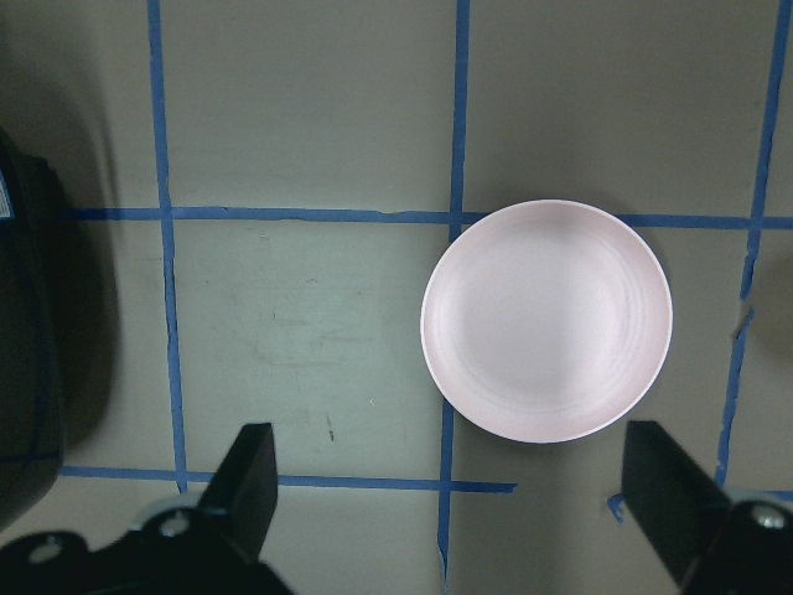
How far must the arm move sideways so the gripper is aligned with the plate near <545, 320>? [cm]
Right: 9.7cm
Along the line the hand is pointing, how far ahead of the fingertips does the plate near <545, 320> lie? [cm]
32.3cm
